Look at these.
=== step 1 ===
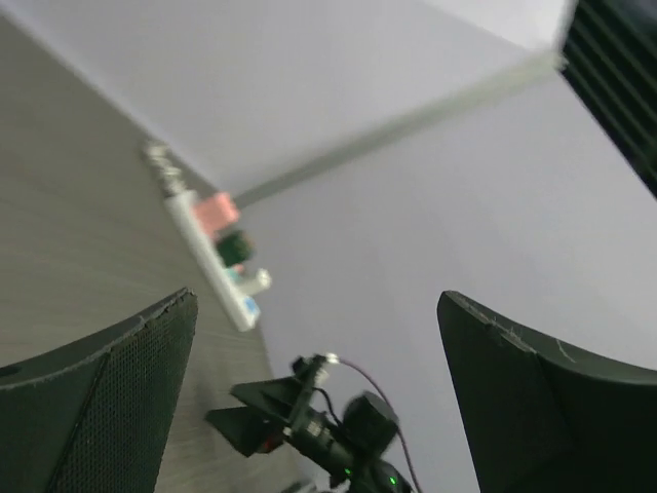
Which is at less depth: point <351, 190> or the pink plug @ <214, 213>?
That would be the pink plug @ <214, 213>.
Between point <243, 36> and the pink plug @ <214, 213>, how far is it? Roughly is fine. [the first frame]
Straight line: 32 cm.
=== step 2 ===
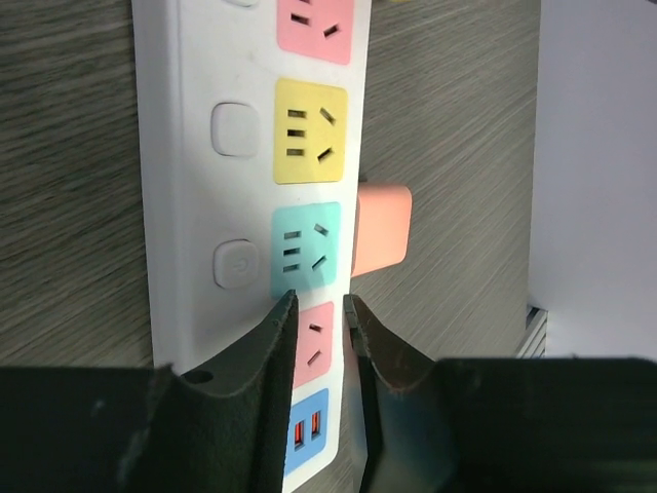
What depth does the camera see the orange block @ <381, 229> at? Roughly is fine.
I'd say 19 cm.
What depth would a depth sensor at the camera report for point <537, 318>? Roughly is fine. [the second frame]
Approximately 54 cm.
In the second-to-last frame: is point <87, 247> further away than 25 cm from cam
Yep.
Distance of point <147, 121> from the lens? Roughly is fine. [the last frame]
Around 12 cm.
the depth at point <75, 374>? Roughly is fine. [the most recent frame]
It's roughly 3 cm from the lens.
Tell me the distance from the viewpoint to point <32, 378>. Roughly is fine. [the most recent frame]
Roughly 3 cm.
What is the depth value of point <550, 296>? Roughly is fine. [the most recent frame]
Looks like 54 cm.
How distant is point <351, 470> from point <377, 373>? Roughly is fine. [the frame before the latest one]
My estimate is 38 cm.
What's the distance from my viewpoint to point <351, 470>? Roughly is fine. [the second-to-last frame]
That's 52 cm.
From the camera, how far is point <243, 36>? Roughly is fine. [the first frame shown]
Estimated at 69 cm.
